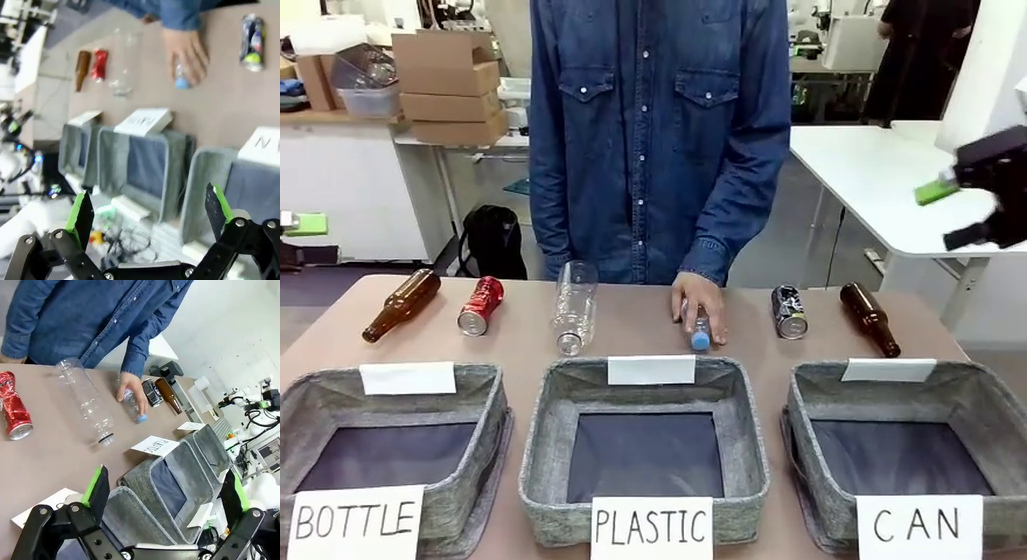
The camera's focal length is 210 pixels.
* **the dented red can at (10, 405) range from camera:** 34.0 cm.
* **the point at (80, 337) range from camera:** 57.2 cm.
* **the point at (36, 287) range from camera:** 37.1 cm.
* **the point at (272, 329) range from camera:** 266.8 cm.
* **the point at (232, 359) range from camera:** 313.2 cm.
